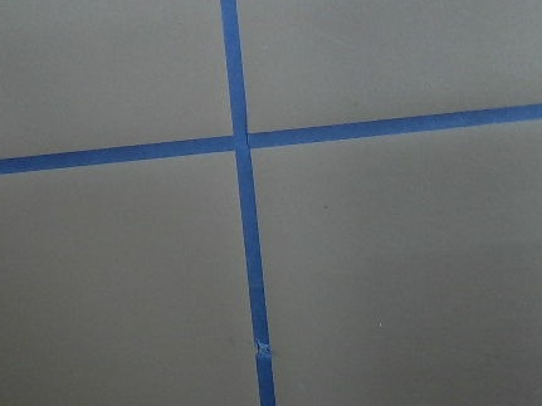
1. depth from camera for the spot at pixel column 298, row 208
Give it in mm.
The camera is 376 millimetres from the spot at pixel column 298, row 208.
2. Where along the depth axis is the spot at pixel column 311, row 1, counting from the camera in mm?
It's 371 millimetres away.
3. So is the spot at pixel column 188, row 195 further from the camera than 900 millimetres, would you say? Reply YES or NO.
NO
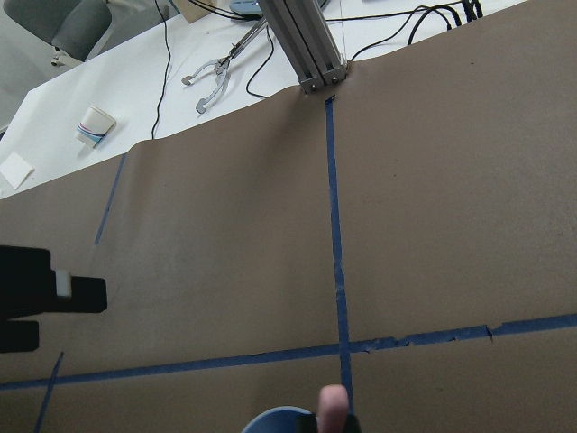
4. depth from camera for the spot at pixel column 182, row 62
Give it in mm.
The camera is 1092 millimetres from the spot at pixel column 182, row 62.
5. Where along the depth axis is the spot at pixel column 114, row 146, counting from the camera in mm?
It's 1022 millimetres away.
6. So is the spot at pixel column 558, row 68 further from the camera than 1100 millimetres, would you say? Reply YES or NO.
NO
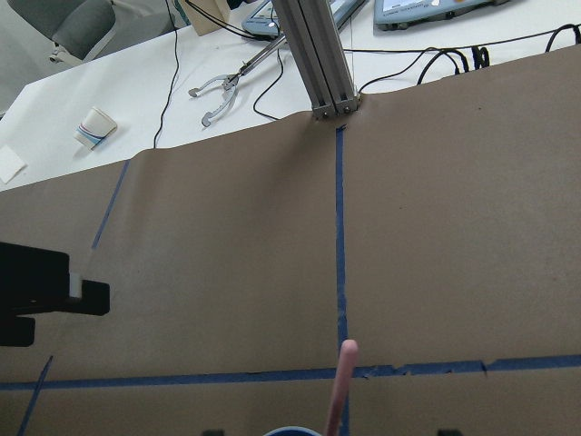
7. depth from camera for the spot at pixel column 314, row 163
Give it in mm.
The camera is 595 millimetres from the spot at pixel column 314, row 163.
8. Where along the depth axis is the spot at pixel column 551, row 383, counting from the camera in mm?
It's 360 millimetres away.
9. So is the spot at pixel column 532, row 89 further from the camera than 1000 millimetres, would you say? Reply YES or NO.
NO
